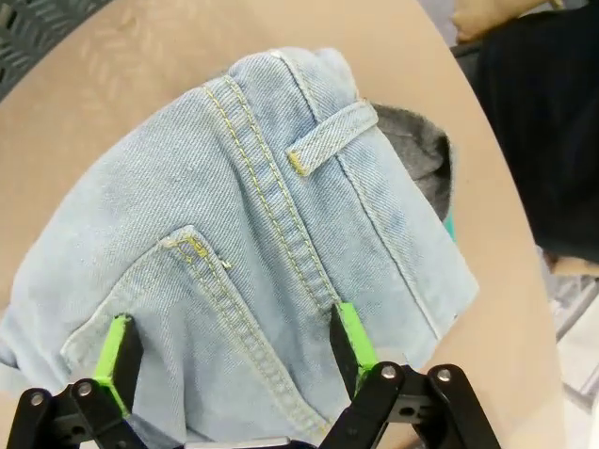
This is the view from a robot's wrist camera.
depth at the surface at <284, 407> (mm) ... 136
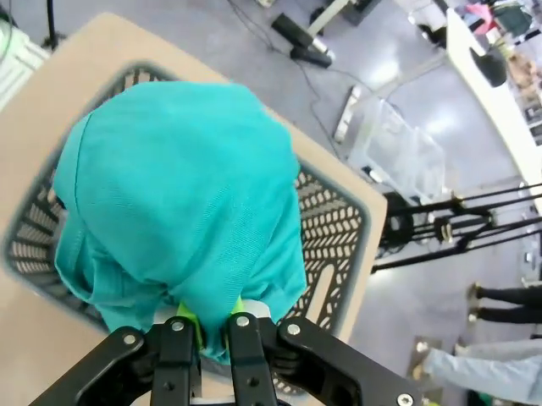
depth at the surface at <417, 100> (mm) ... 2341
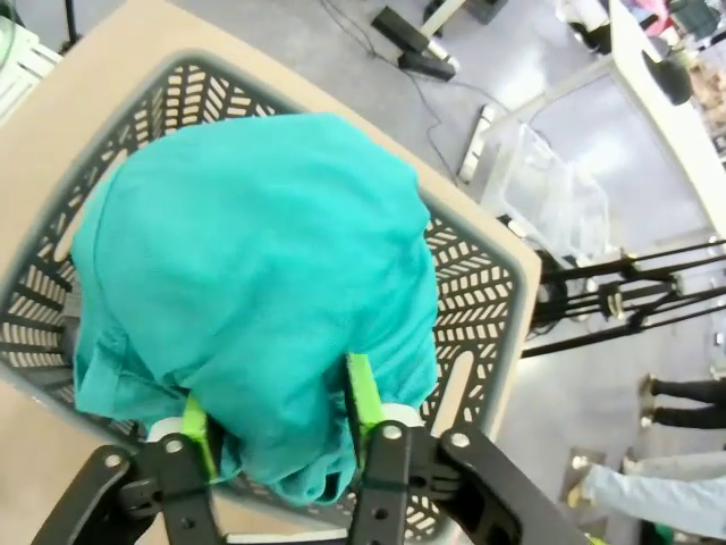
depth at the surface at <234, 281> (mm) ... 108
